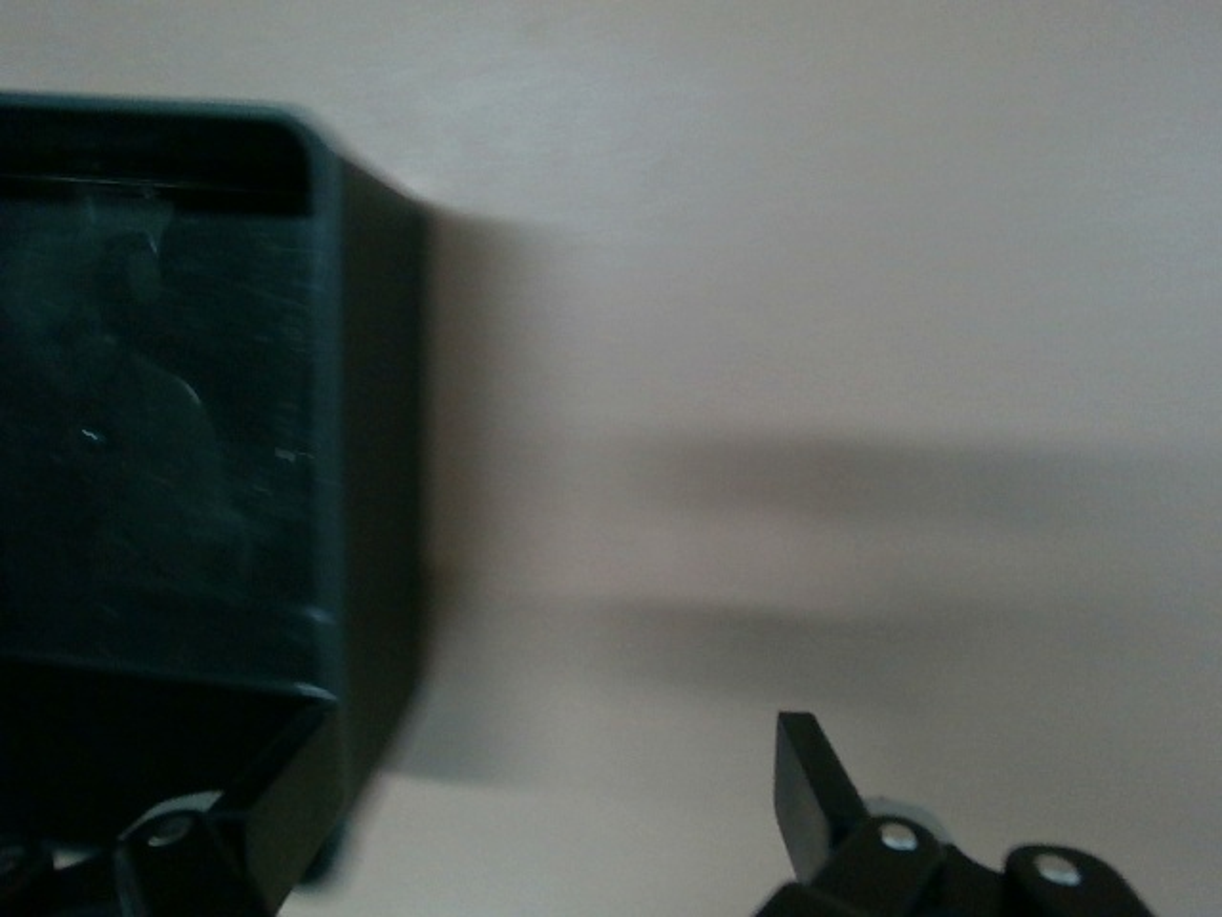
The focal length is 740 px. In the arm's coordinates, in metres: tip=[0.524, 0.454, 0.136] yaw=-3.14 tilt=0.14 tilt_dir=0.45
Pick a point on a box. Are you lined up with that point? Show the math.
Box: at (172, 381)
Going straight down, the gripper lands at: (631, 542)
Error right in the picture ≈ -0.196 m
Error up in the picture ≈ 0.068 m
Picture right, in the arm's axes = (cos(yaw), sin(yaw)) = (cos(-3.14), sin(-3.14)) = (-1.000, -0.002)
Picture up, in the arm's axes = (-sin(yaw), cos(yaw)) = (0.002, -1.000)
Move = error right × picture right + error up × picture up = -0.196 × (-1.000, -0.002) + 0.068 × (0.002, -1.000) = (0.196, -0.068) m
Goal = tip + move = (0.524, 0.454) + (0.196, -0.068) = (0.720, 0.386) m
Length of the move = √(0.196² + (-0.068)²) = 0.207 m
Lined up (within 0.02 m)? 0.207 ≥ 0.02, so no
